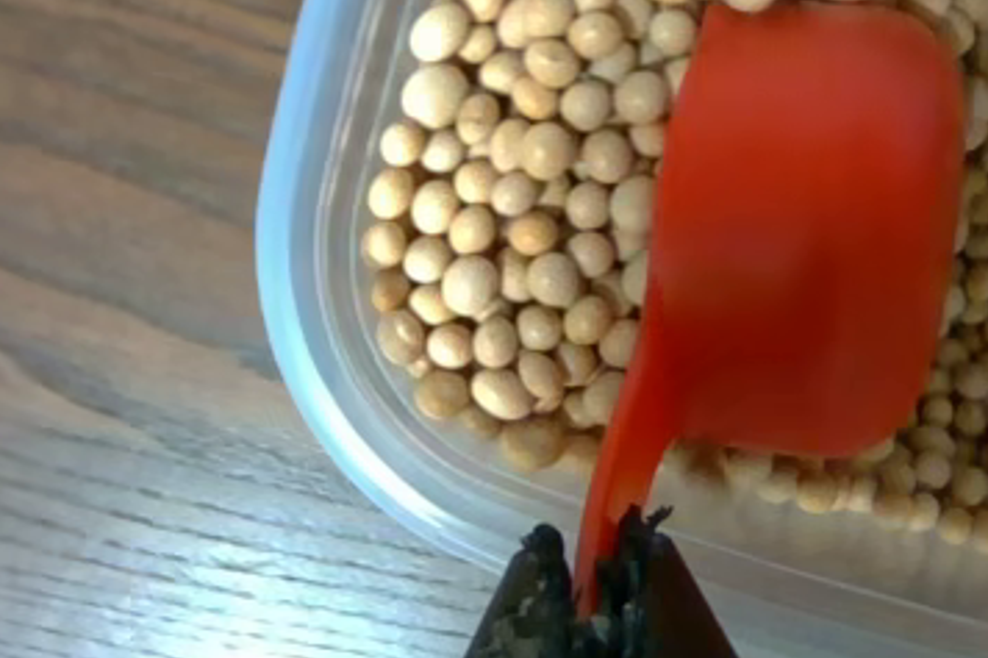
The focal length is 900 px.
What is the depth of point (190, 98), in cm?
17.7
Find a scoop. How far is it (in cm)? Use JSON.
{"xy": [811, 165], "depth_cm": 10.7}
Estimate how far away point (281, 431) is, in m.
0.180
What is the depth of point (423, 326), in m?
0.118
